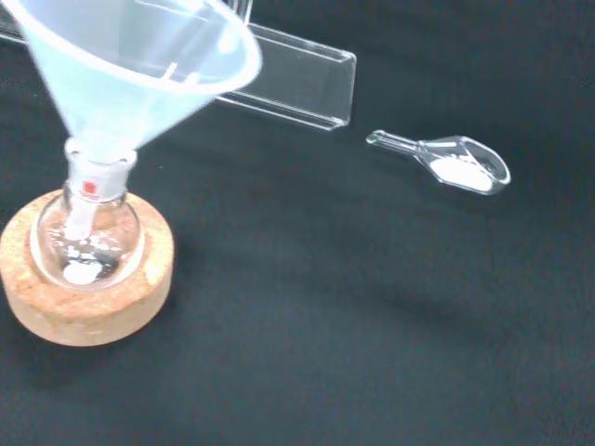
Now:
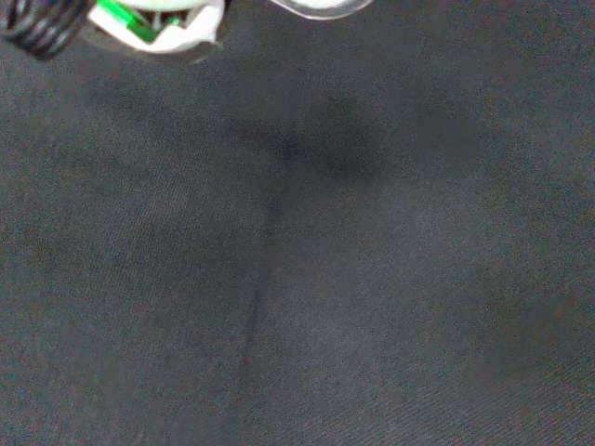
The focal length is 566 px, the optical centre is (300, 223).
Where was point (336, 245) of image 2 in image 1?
[514, 244]
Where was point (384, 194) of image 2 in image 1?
[526, 226]
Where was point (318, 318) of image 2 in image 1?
[515, 268]
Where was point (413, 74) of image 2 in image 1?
[526, 178]
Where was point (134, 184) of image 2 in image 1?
[440, 220]
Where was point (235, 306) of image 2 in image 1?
[486, 262]
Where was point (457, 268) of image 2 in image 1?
[559, 254]
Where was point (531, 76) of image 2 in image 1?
[574, 179]
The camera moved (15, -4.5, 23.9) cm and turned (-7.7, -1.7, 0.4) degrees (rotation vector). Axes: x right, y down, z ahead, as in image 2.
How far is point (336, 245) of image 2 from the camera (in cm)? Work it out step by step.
Match in image 1: (514, 244)
Lens distortion: small
With the camera's turn undone = (514, 244) rotated by (7.7, 1.7, -0.4) degrees = (534, 166)
Shift in x = 534 − 336 = 198 px
Pixels from centre = 534 − 300 = 234 px
Depth = (focal length × move right − pixels from centre × move ahead) ÷ shift = (566 × 15 − 234 × 23.9) ÷ 198 = (8490 − 5592.6) ÷ 198 = 2897.4 ÷ 198 = 14.6 cm
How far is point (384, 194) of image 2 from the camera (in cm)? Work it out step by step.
Match in image 1: (526, 226)
Lens distortion: small
With the camera's turn undone = (526, 226) rotated by (7.7, 1.7, -0.4) degrees = (548, 147)
Shift in x = 548 − 384 = 164 px
Pixels from centre = 548 − 300 = 248 px
Depth = (focal length × move right − pixels from centre × move ahead) ÷ shift = (566 × 15 − 248 × 23.9) ÷ 164 = (8490 − 5927.2) ÷ 164 = 2562.8 ÷ 164 = 15.6 cm
